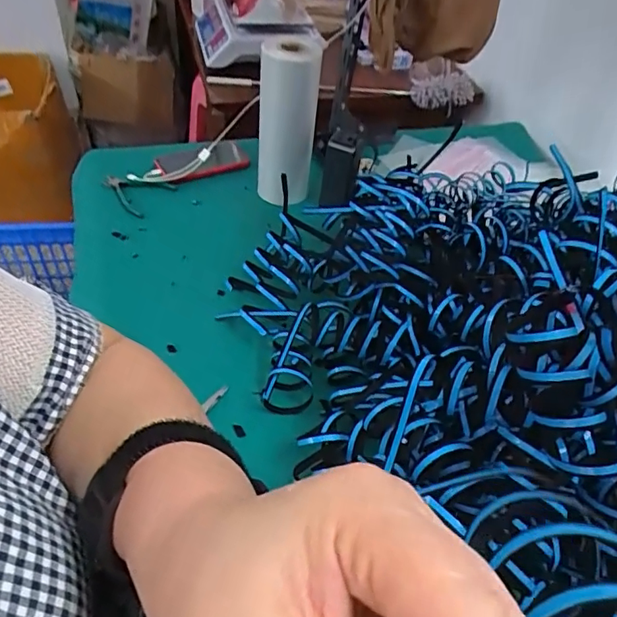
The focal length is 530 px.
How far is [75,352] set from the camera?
278mm

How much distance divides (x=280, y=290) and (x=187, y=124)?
4.960 ft

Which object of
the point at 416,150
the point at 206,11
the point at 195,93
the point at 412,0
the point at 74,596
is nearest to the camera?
the point at 74,596

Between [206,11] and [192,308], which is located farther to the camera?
[206,11]

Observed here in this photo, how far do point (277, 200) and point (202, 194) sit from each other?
0.13 metres

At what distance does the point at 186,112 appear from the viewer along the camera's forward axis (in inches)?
80.13

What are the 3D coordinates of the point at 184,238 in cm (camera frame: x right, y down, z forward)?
(-19.8, -11.2, 84.1)

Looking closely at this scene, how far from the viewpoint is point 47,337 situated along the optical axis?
0.862 ft

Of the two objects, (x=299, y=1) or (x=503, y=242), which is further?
(x=299, y=1)

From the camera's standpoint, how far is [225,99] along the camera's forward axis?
1180 millimetres

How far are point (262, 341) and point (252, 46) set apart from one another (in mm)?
782

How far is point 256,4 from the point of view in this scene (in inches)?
63.03

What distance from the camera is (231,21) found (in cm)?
125.4

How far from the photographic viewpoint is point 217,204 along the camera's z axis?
0.91 meters

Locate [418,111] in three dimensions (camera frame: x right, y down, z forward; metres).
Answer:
(0.281, -0.504, 1.350)

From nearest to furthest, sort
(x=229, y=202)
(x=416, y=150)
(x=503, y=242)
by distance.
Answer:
(x=503, y=242) < (x=229, y=202) < (x=416, y=150)

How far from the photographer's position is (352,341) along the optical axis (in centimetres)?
69.6

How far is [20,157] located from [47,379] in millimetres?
1631

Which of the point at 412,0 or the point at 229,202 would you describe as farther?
the point at 229,202

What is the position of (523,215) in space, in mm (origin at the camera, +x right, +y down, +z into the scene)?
(271, -118, 667)

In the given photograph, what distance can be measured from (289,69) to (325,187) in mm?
221

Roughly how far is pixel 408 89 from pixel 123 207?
798 millimetres

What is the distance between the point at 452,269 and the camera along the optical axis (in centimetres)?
64.1
